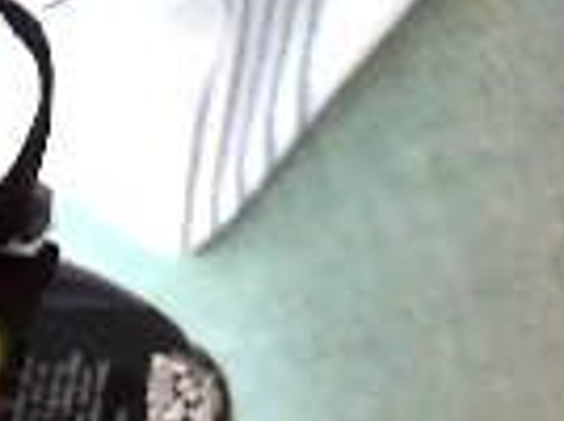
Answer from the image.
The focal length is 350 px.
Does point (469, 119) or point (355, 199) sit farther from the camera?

Point (355, 199).

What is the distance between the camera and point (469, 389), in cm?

11.0 cm.

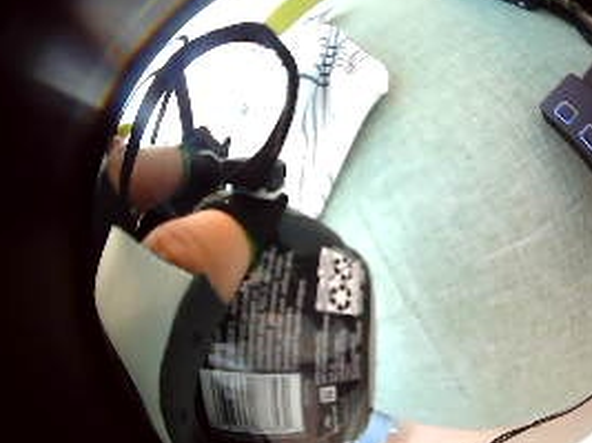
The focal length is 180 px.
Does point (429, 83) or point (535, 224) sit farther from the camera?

Point (429, 83).

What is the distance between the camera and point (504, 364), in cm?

3.3 cm.

